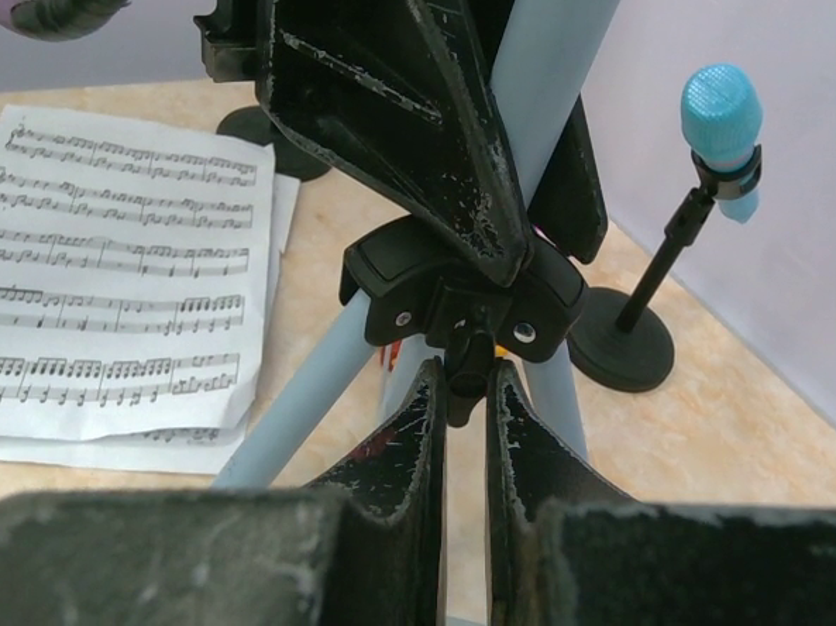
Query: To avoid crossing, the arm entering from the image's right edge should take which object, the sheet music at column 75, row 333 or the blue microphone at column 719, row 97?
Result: the blue microphone
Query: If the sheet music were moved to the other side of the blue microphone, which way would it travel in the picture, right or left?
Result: right
